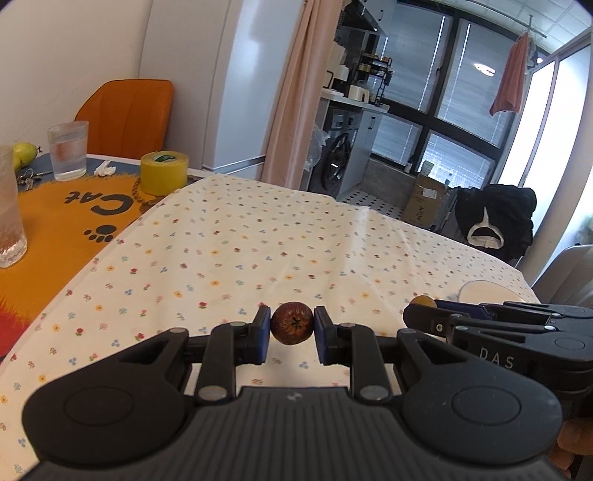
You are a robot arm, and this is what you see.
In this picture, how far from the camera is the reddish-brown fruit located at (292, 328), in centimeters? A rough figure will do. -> That's 14 centimeters.
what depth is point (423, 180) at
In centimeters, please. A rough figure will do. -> Around 227 centimeters.
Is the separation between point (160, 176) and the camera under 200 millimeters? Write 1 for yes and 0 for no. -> 0
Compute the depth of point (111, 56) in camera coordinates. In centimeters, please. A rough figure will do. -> That's 73 centimeters.
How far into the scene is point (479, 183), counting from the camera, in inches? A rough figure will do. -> That's 89 inches.
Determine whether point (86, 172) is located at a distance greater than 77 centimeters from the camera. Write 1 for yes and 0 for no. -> 0
